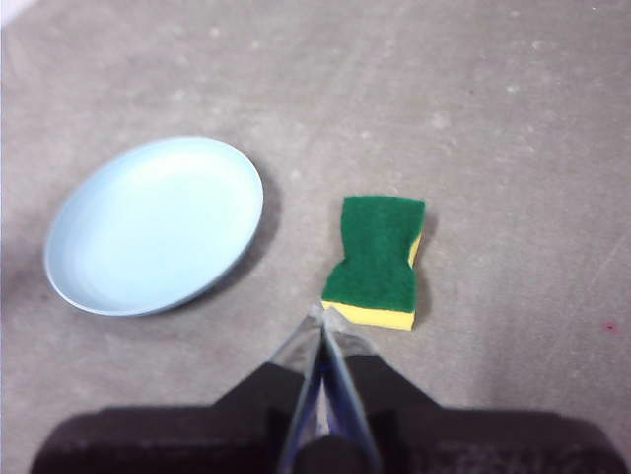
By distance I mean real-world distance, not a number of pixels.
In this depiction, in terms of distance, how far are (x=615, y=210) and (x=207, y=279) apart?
334mm

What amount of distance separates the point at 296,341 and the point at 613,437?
0.258m

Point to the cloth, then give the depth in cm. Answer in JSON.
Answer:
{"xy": [376, 259], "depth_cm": 32.6}

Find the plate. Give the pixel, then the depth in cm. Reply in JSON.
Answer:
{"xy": [152, 224], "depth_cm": 42.0}

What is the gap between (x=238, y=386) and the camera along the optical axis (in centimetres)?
8.7

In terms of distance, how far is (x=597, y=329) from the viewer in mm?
304

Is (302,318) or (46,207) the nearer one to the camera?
(302,318)

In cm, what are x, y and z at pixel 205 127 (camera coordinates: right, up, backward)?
(-13.3, 12.2, -50.4)

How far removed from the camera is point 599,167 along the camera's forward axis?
384 millimetres

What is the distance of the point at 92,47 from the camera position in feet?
2.154

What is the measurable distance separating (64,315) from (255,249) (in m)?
0.171

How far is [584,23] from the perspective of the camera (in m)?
0.509

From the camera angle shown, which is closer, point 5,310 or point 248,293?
point 248,293

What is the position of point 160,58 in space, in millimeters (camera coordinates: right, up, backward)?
(-222, 241, -609)

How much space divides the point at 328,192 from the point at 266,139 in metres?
0.107

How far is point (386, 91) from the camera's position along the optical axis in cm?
49.2

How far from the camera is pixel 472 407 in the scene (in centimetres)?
28.8

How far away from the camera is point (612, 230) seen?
34.6cm

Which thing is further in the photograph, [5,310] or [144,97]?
[144,97]
